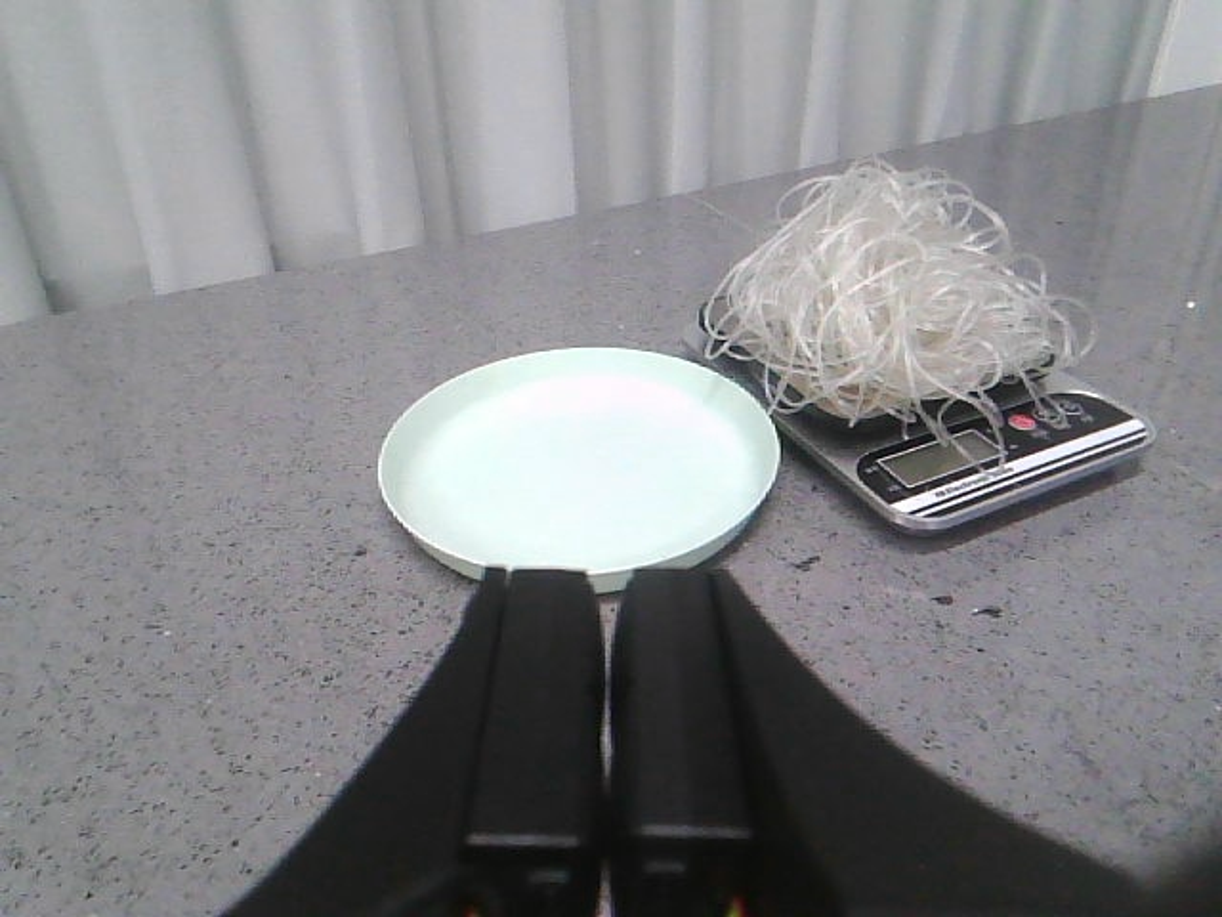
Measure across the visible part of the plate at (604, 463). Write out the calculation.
Real size ≈ 18.3 cm
Edge pixels: (382, 445), (769, 486)
Apparent size = √((769 − 382)² + (486 − 445)²) = 389 px
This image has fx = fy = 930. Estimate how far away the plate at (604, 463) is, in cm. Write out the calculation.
Depth = focal length × real size ÷ apparent size = 930 × 18.3 ÷ 389 = 43.8 cm
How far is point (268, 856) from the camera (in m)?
0.288
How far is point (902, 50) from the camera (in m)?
0.855
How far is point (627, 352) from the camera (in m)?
0.511
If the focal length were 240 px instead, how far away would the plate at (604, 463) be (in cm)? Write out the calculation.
Depth = focal length × real size ÷ apparent size = 240 × 18.3 ÷ 389 = 11.3 cm
